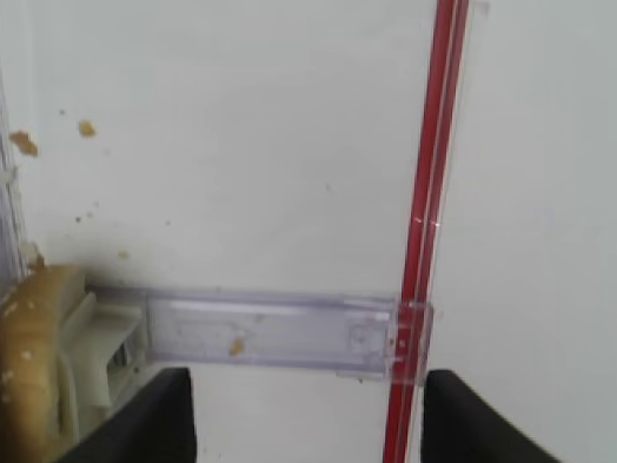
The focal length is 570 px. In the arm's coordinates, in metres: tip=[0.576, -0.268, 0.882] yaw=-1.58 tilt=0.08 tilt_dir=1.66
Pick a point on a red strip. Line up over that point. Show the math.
Red strip: pixel (424, 251)
Spot straight below the gripper: (331, 231)
Gap right in the picture ≈ 0.036 m
Gap up in the picture ≈ -0.008 m
Picture right, in the arm's axes = (cos(yaw), sin(yaw)) = (cos(-1.58), sin(-1.58)) = (-0.009, -1.000)
Picture up, in the arm's axes = (-sin(yaw), cos(yaw)) = (1.000, -0.009)
Move = gap right × picture right + gap up × picture up = 0.036 × (-0.009, -1.000) + (-0.008) × (1.000, -0.009) = (-0.008, -0.036) m
Target = tip + move = (0.576, -0.268) + (-0.008, -0.036) = (0.568, -0.304) m
Length of the move = √((-0.008)² + (-0.036)²) = 0.037 m
Already lined up (within 0.02 m)? 0.037 ≥ 0.02, so no
